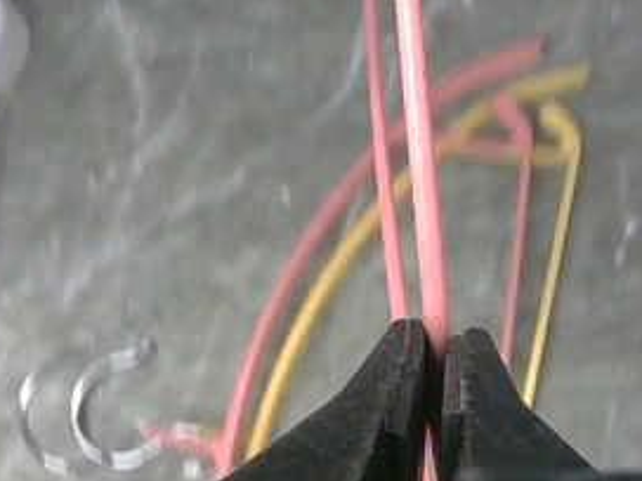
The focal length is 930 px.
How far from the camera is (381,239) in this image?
43.9cm

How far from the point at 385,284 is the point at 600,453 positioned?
0.406ft

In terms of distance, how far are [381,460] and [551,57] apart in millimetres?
399

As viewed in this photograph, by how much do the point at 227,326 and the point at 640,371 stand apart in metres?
0.190

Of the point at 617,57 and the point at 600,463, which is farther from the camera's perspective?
the point at 617,57

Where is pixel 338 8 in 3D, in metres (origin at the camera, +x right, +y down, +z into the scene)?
(0.010, -0.119, 0.481)

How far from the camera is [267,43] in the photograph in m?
0.480

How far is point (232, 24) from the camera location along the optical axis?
485mm

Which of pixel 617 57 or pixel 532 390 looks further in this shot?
pixel 617 57

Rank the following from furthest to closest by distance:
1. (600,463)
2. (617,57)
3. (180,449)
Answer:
(617,57)
(180,449)
(600,463)

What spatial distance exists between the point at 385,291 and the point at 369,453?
341mm

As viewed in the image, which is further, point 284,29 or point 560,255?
point 284,29

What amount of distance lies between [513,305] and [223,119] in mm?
170

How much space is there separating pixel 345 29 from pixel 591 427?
0.232 metres

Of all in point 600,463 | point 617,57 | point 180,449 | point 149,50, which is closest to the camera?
point 600,463

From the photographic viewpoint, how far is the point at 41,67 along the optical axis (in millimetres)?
490

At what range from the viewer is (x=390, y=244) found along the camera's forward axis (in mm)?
431

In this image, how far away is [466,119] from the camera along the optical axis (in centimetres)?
44.6

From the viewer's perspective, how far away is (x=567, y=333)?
0.415 metres

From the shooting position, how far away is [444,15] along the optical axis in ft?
1.551

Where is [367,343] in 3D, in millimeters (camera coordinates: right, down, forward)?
(22, 47, 426)

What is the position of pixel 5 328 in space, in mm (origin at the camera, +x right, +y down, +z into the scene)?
(-141, 40, 451)

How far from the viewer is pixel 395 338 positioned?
0.136 m
